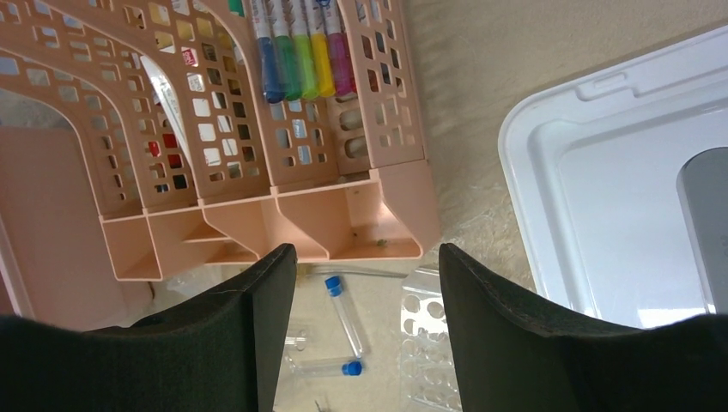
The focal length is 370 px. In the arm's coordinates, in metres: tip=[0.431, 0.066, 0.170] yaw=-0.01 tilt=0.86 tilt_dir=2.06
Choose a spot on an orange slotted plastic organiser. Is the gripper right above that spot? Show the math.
Orange slotted plastic organiser: at (301, 173)
Where the gripper would land: (468, 202)
Error right in the picture ≈ -0.112 m
Error up in the picture ≈ 0.021 m
Picture right, in the arm's axes = (cos(yaw), sin(yaw)) = (cos(-0.01), sin(-0.01)) = (1.000, -0.010)
Picture up, in the arm's axes = (-sin(yaw), cos(yaw)) = (0.010, 1.000)
Move = error right × picture right + error up × picture up = -0.112 × (1.000, -0.010) + 0.021 × (0.010, 1.000) = (-0.112, 0.022) m
Goal = tip + move = (0.431, 0.066) + (-0.112, 0.022) = (0.319, 0.088) m
Distance to move = √((-0.112)² + 0.022²) = 0.114 m
Lined up (within 0.02 m)? 0.114 ≥ 0.02, so no
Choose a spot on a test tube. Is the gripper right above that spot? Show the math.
Test tube: at (340, 298)
Where the gripper would land: (468, 202)
Error right in the picture ≈ -0.120 m
Error up in the picture ≈ -0.103 m
Picture right, in the arm's axes = (cos(yaw), sin(yaw)) = (cos(-0.01), sin(-0.01)) = (1.000, -0.010)
Picture up, in the arm's axes = (-sin(yaw), cos(yaw)) = (0.010, 1.000)
Move = error right × picture right + error up × picture up = -0.120 × (1.000, -0.010) + (-0.103) × (0.010, 1.000) = (-0.121, -0.102) m
Goal = tip + move = (0.431, 0.066) + (-0.121, -0.102) = (0.310, -0.036) m
Distance to move = √((-0.121)² + (-0.102)²) = 0.158 m
Lined up (within 0.02 m)? 0.158 ≥ 0.02, so no
